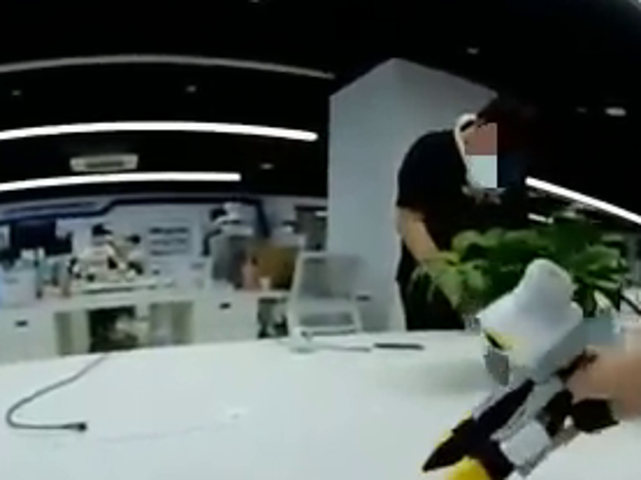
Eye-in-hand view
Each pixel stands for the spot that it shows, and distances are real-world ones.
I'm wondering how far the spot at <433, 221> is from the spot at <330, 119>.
~2996 mm.
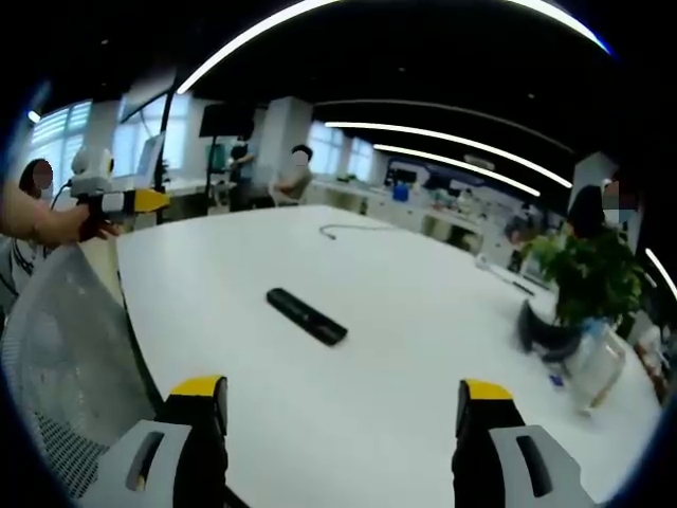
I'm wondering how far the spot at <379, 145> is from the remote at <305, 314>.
~5557 mm.
